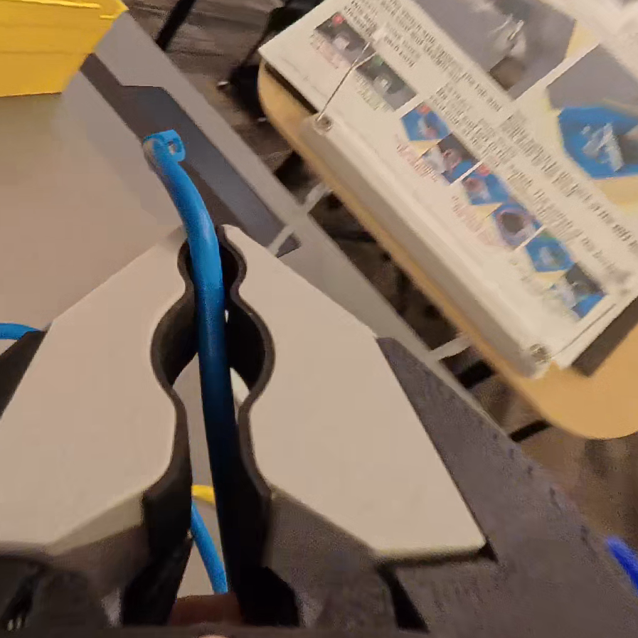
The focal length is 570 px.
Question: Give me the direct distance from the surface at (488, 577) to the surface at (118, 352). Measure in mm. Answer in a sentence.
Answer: From the surface at (488, 577) to the surface at (118, 352) it is 57 mm.

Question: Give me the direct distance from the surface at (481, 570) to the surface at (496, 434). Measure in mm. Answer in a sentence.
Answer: From the surface at (481, 570) to the surface at (496, 434) it is 21 mm.

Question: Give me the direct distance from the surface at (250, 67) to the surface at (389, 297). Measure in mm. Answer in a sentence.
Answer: From the surface at (250, 67) to the surface at (389, 297) it is 1240 mm.

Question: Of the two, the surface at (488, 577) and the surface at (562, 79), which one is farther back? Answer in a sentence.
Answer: In this photo, of the surface at (488, 577) and the surface at (562, 79), the more distant one is the surface at (562, 79).

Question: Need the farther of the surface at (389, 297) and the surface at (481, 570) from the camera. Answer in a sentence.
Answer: Of the surface at (389, 297) and the surface at (481, 570), the camera is farther from the surface at (389, 297).

